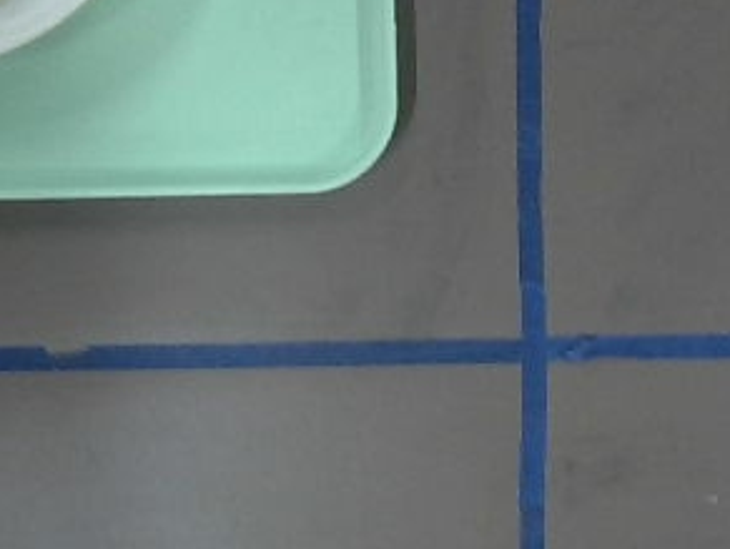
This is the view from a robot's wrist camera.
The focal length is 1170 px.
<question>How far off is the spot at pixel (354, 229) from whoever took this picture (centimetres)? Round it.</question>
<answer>46 centimetres.</answer>
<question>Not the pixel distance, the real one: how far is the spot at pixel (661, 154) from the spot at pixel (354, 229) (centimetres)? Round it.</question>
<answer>13 centimetres.</answer>
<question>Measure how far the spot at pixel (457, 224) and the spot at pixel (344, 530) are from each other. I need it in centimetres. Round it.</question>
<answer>13 centimetres.</answer>
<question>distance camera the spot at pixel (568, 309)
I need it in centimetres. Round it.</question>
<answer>46 centimetres.</answer>
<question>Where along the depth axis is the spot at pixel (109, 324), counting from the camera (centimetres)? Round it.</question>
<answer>47 centimetres.</answer>
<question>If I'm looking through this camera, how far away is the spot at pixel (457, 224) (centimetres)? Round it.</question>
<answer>46 centimetres.</answer>
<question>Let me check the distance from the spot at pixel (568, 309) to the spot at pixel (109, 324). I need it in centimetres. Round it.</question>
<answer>18 centimetres.</answer>
